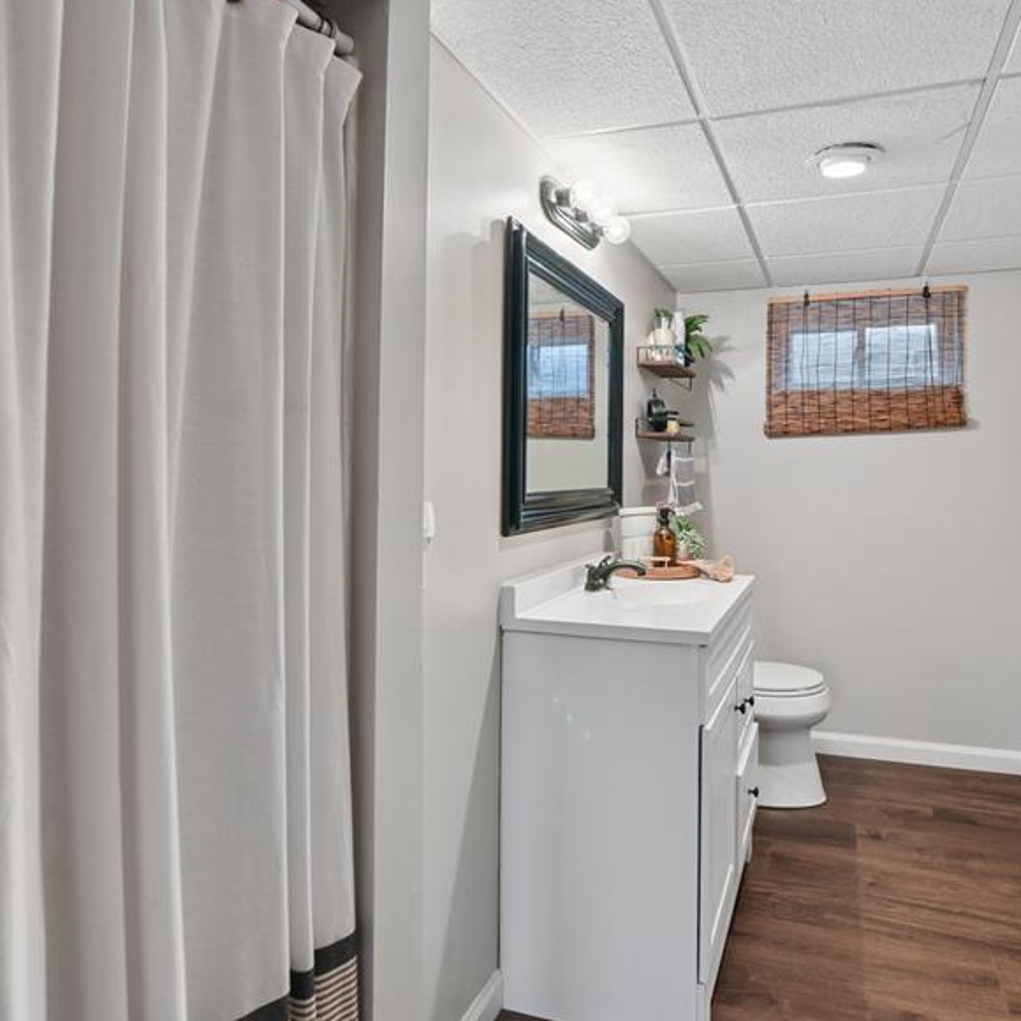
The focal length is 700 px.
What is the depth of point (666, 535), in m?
2.171
